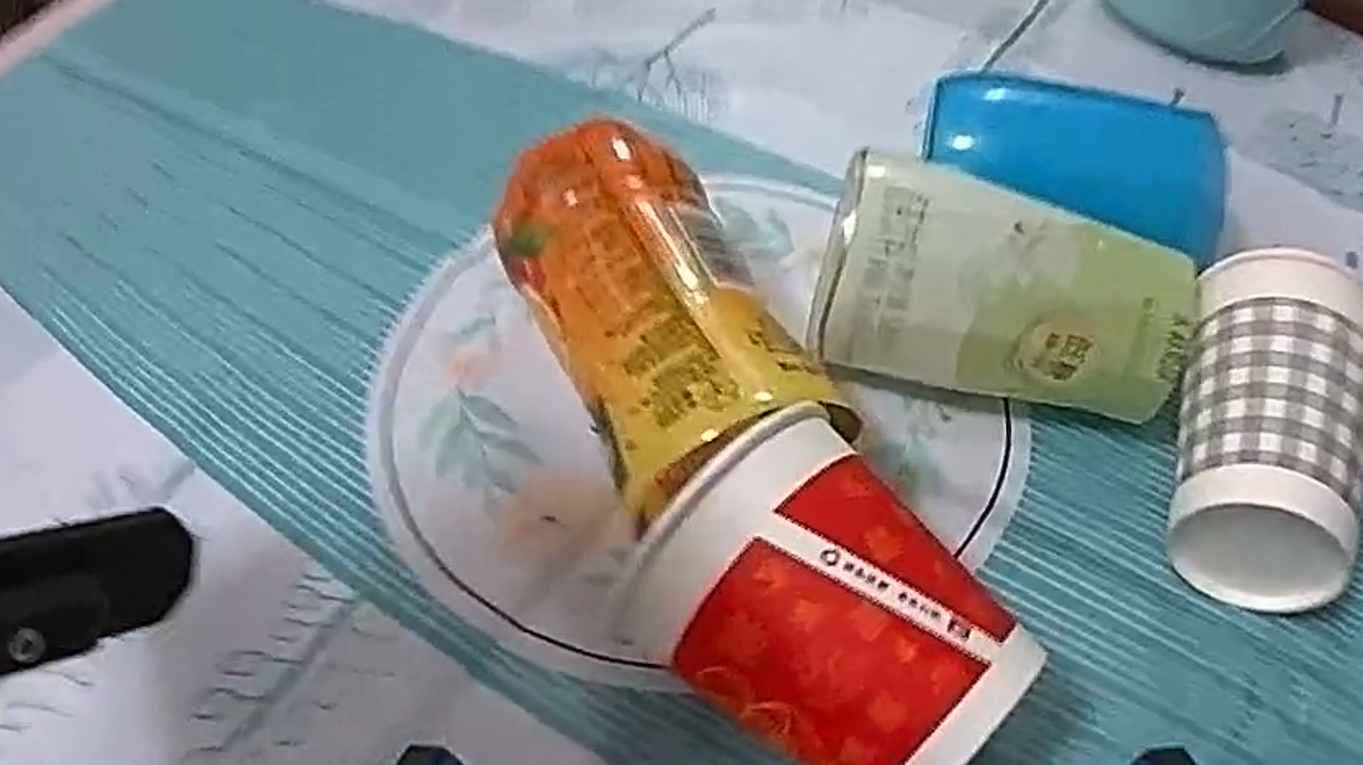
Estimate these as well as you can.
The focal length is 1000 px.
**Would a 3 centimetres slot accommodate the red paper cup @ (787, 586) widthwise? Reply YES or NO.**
NO.

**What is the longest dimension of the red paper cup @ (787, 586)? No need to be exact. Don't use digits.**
Eight centimetres.

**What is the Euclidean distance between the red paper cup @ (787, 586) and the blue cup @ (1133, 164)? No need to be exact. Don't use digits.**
Twenty centimetres.

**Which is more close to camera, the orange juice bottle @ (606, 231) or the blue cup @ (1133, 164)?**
The orange juice bottle.

